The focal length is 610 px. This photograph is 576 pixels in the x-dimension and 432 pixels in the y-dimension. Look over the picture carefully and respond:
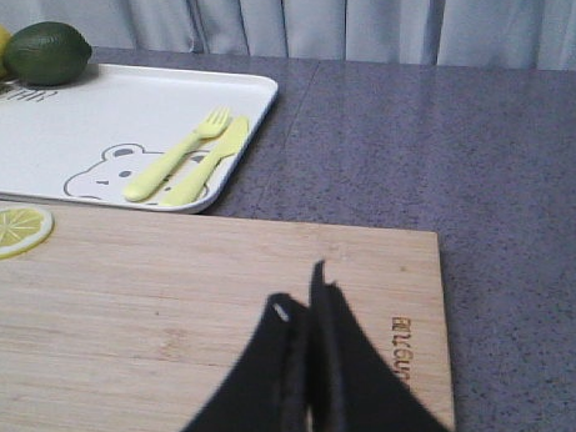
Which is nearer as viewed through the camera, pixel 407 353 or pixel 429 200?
pixel 407 353

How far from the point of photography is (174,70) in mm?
681

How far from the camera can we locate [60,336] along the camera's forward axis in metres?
0.34

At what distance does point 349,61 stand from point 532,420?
51.9 cm

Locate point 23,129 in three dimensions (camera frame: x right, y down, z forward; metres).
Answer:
(-0.248, -0.082, 0.578)

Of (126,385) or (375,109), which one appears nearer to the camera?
(126,385)

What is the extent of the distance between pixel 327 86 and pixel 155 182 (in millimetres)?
266

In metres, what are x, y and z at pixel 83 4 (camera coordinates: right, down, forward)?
(-0.260, -0.268, 0.769)

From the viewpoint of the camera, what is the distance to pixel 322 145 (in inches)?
21.79

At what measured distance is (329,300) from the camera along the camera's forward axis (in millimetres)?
108

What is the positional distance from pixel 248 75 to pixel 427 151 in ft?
0.75

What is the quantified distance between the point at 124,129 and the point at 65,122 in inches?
2.43

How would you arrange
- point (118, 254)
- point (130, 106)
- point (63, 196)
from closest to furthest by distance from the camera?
point (118, 254) → point (63, 196) → point (130, 106)

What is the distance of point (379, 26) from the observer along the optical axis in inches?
28.13

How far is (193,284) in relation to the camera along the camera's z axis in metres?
0.37

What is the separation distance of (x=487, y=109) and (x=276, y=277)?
13.80 inches

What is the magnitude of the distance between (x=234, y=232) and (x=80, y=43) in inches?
14.11

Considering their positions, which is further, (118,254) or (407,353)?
(118,254)

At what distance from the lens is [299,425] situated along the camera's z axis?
76 millimetres

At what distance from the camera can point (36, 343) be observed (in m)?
0.33

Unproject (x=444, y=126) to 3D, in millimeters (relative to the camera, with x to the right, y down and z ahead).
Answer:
(149, -85, 583)

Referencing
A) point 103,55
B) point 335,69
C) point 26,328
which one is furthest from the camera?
point 103,55

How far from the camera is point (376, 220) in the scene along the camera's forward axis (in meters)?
0.45
